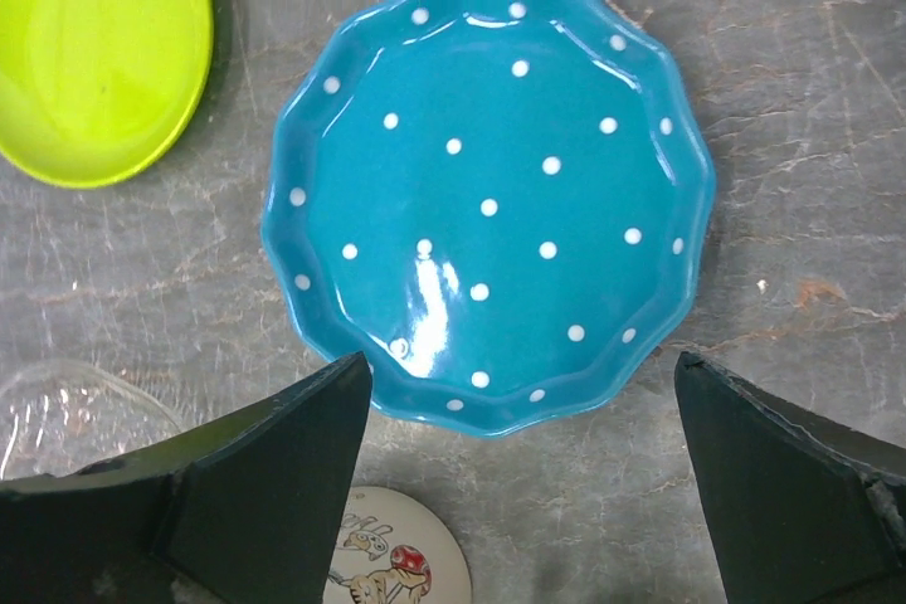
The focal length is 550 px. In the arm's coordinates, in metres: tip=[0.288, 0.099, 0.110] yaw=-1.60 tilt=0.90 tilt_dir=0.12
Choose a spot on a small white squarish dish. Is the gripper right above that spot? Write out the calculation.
Small white squarish dish: at (398, 565)
Where the gripper would land: (561, 341)
Gap right in the picture ≈ -0.060 m
Gap up in the picture ≈ -0.088 m
Picture right, in the arm's axes = (cos(yaw), sin(yaw)) = (cos(-1.60), sin(-1.60)) = (-0.029, -1.000)
Picture up, in the arm's axes = (-sin(yaw), cos(yaw)) = (1.000, -0.029)
Move = gap right · picture right + gap up · picture up = -0.060 · (-0.029, -1.000) + (-0.088) · (1.000, -0.029) = (-0.086, 0.063) m
New position = tip + move = (0.288, 0.099) + (-0.086, 0.063) = (0.202, 0.162) m
Distance to move = √((-0.086)² + 0.063²) = 0.107 m
Lined up (within 0.02 m)? 0.107 ≥ 0.02, so no
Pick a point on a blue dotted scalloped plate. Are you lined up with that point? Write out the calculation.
Blue dotted scalloped plate: at (487, 213)
Where the gripper would land: (561, 341)
Gap right in the picture ≈ -0.033 m
Gap up in the picture ≈ 0.056 m
Picture right, in the arm's axes = (cos(yaw), sin(yaw)) = (cos(-1.60), sin(-1.60)) = (-0.029, -1.000)
Picture up, in the arm's axes = (-sin(yaw), cos(yaw)) = (1.000, -0.029)
Move = gap right · picture right + gap up · picture up = -0.033 · (-0.029, -1.000) + 0.056 · (1.000, -0.029) = (0.057, 0.031) m
New position = tip + move = (0.288, 0.099) + (0.057, 0.031) = (0.345, 0.130) m
Distance to move = √(0.057² + 0.031²) = 0.065 m
Lined up (within 0.02 m)? 0.065 ≥ 0.02, so no
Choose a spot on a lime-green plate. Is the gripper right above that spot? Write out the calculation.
Lime-green plate: at (101, 59)
Where the gripper would land: (561, 341)
Gap right in the picture ≈ -0.243 m
Gap up in the picture ≈ 0.145 m
Picture right, in the arm's axes = (cos(yaw), sin(yaw)) = (cos(-1.60), sin(-1.60)) = (-0.029, -1.000)
Picture up, in the arm's axes = (-sin(yaw), cos(yaw)) = (1.000, -0.029)
Move = gap right · picture right + gap up · picture up = -0.243 · (-0.029, -1.000) + 0.145 · (1.000, -0.029) = (0.152, 0.239) m
New position = tip + move = (0.288, 0.099) + (0.152, 0.239) = (0.440, 0.338) m
Distance to move = √(0.152² + 0.239²) = 0.283 m
Lined up (within 0.02 m)? 0.283 ≥ 0.02, so no
